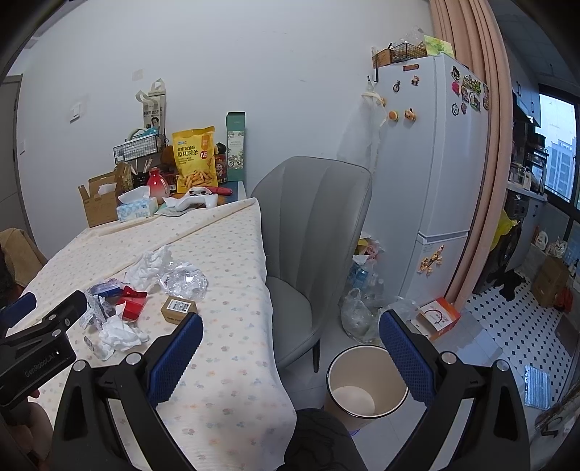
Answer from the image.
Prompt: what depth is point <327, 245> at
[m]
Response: 0.652 metres

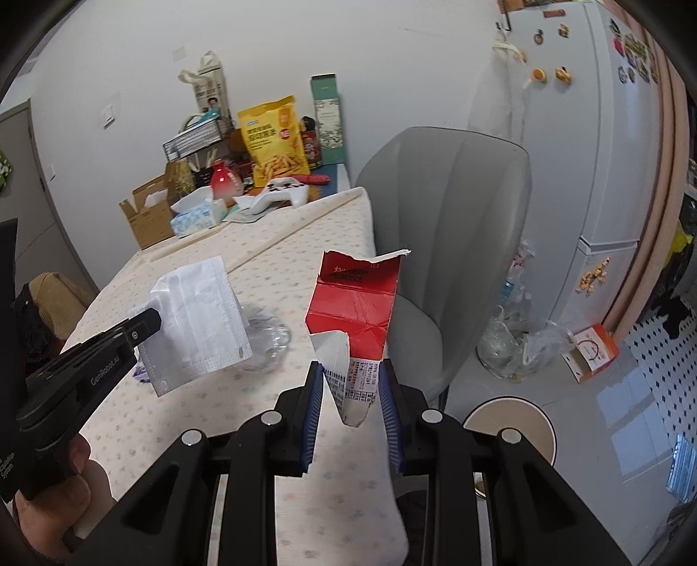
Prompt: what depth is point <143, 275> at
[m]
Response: 0.493 metres

